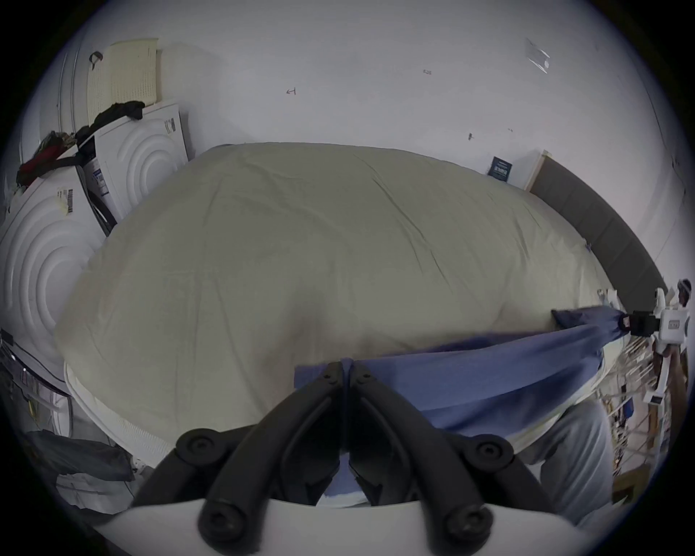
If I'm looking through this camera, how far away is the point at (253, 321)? 9.4 in
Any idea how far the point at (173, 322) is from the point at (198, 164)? 28.6 in
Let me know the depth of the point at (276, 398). 7.2 in
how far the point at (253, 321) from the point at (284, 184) 15.1 in
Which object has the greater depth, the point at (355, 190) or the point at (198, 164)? the point at (198, 164)
